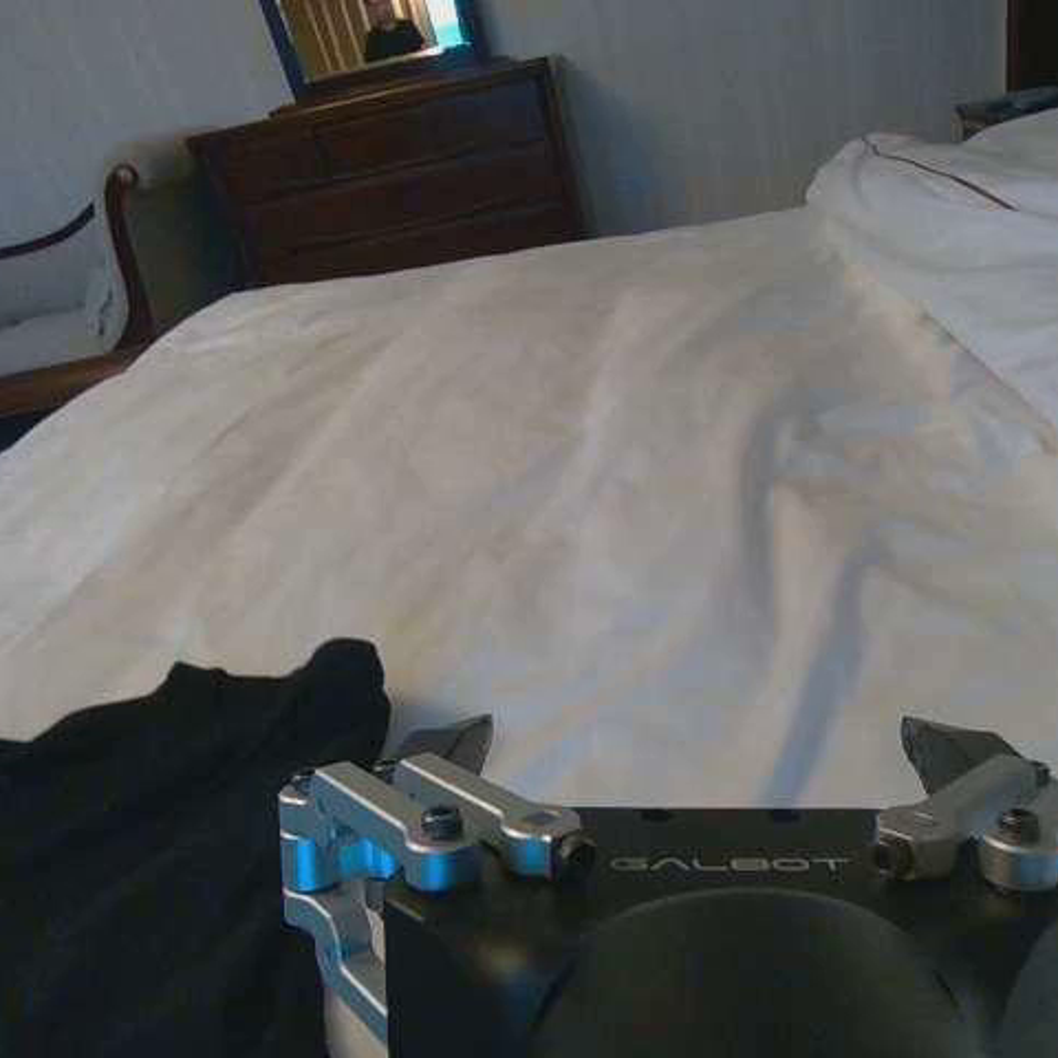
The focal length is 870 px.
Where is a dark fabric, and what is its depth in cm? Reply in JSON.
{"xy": [126, 931], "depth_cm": 35.5}
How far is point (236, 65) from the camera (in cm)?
296.9
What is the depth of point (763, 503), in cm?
55.4
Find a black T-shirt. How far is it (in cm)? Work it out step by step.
Location: (391, 42)
Endpoints: (366, 46), (419, 34)
Apparent size = sqrt((419 - 366)^2 + (46 - 34)^2) = 54 px
True size: about 19.0 cm
Distance from the camera = focal length * true size / apparent size = 870 * 19.0 / 54 = 306.1 cm
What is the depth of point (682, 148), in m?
3.156
